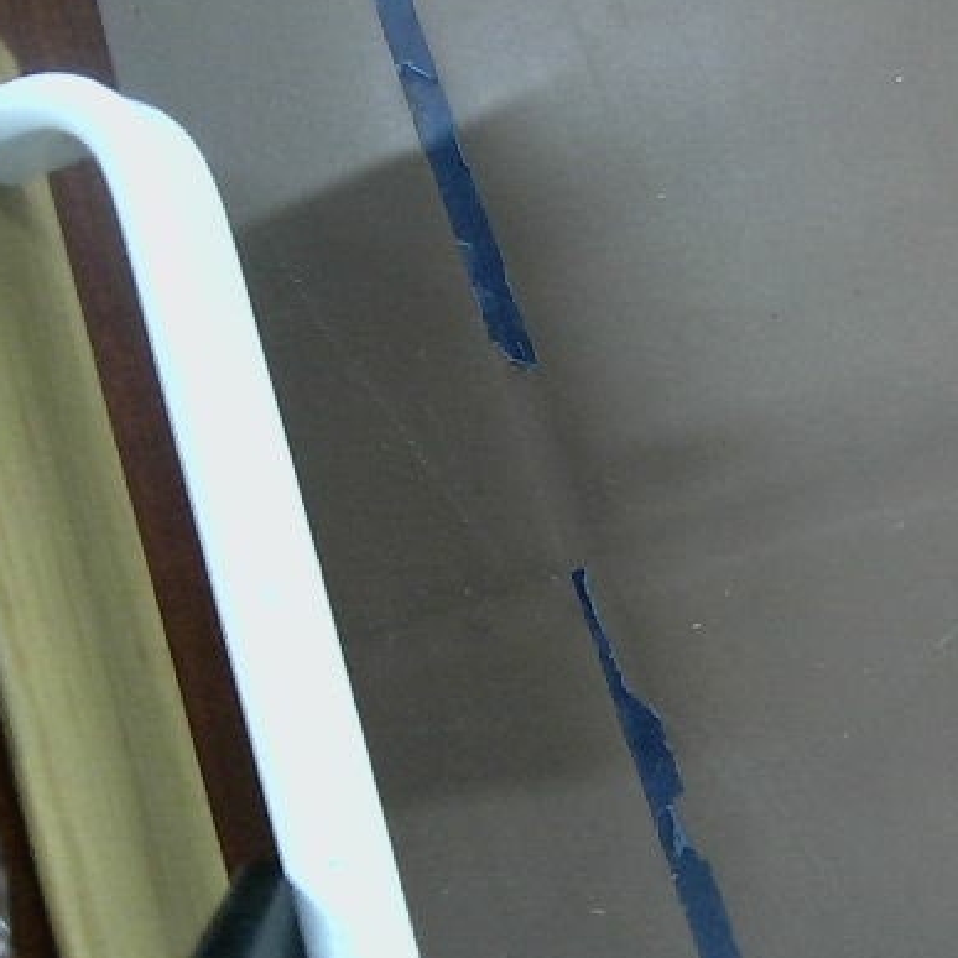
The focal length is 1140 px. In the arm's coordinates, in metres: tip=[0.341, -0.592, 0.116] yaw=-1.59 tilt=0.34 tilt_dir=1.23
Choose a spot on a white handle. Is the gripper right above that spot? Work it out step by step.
White handle: pixel (221, 439)
Spot straight below the gripper: (783, 712)
Error right in the picture ≈ -0.043 m
Error up in the picture ≈ 0.061 m
Picture right, in the arm's axes = (cos(yaw), sin(yaw)) = (cos(-1.59), sin(-1.59)) = (-0.019, -1.000)
Picture up, in the arm's axes = (-sin(yaw), cos(yaw)) = (1.000, -0.019)
Move = error right · picture right + error up · picture up = -0.043 · (-0.019, -1.000) + 0.061 · (1.000, -0.019) = (0.062, 0.042) m
Goal = tip + move = (0.341, -0.592) + (0.062, 0.042) = (0.403, -0.550) m
Distance to move = √(0.062² + 0.042²) = 0.075 m
Lined up (within 0.02 m)? 0.075 ≥ 0.02, so no
